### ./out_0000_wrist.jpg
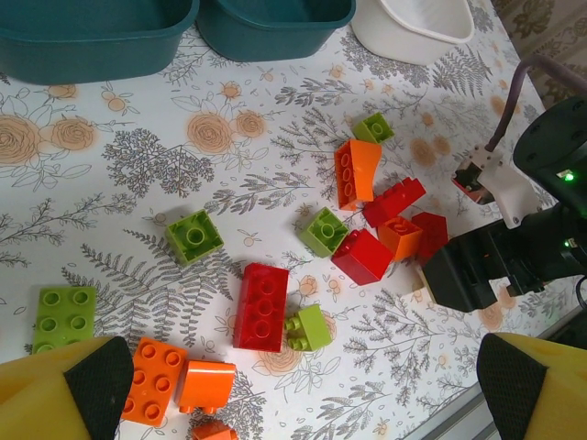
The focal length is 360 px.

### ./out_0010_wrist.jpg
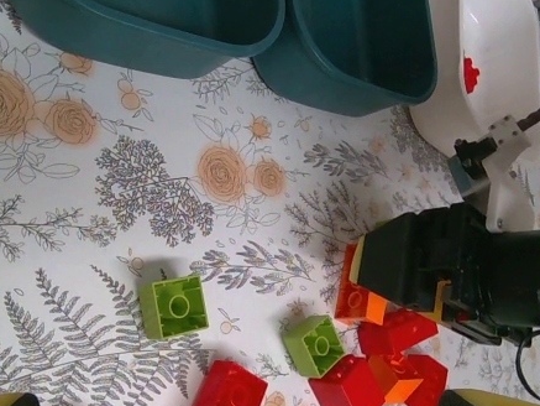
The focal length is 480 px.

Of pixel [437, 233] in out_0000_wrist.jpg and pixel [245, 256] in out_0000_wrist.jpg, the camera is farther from pixel [437, 233] in out_0000_wrist.jpg.
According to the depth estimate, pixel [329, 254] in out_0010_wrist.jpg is 386 mm from the camera.
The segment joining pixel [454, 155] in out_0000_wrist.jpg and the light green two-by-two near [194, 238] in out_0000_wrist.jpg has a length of 358 mm.
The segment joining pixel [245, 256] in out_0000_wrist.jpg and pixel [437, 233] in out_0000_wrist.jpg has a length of 205 mm.
